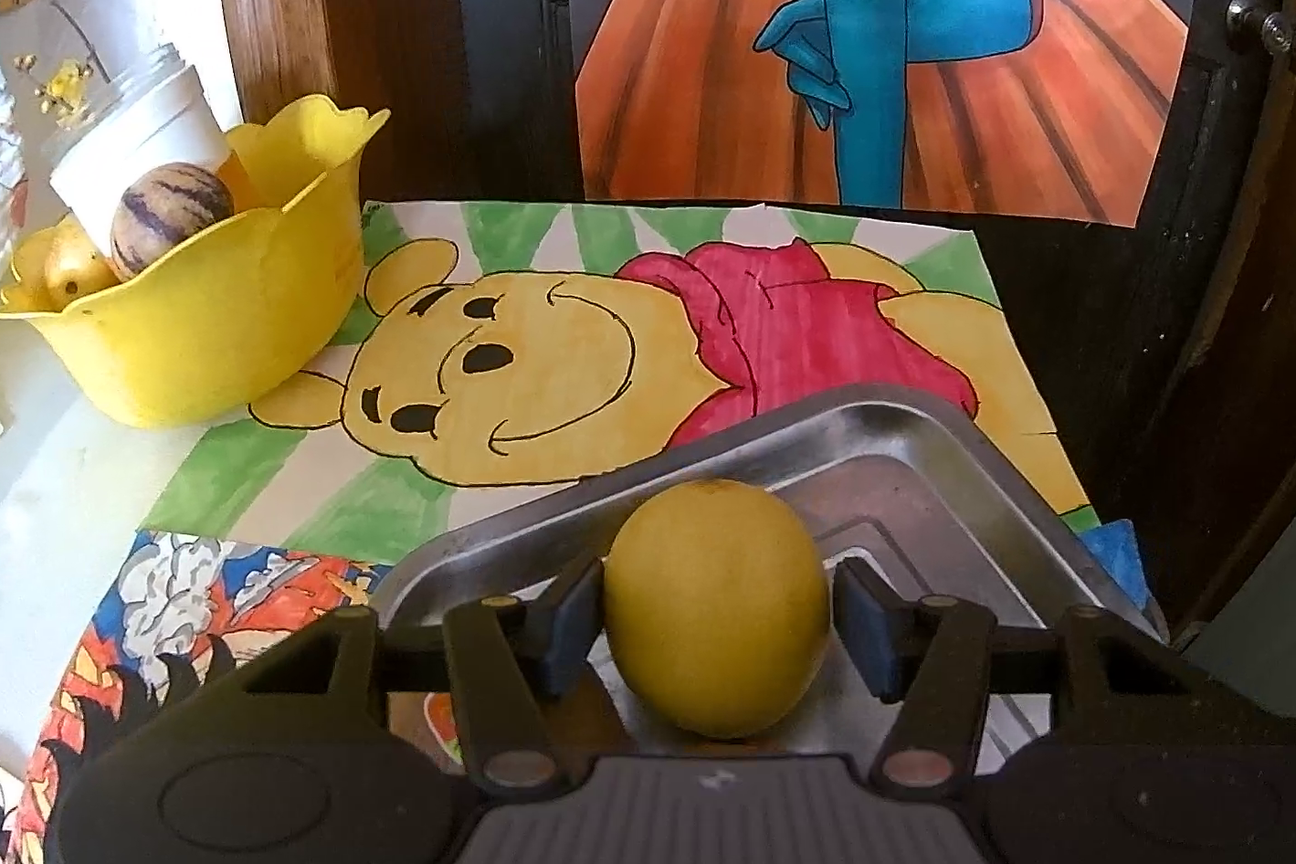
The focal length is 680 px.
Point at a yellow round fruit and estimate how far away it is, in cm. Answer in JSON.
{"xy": [715, 592], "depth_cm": 12.0}
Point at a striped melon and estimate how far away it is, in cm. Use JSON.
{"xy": [177, 200], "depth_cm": 16.8}
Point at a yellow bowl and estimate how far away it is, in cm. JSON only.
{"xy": [183, 344], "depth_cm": 19.9}
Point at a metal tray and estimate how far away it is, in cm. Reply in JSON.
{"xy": [888, 476], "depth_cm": 21.5}
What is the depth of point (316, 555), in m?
0.203
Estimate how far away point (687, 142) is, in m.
0.583
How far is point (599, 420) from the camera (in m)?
0.262
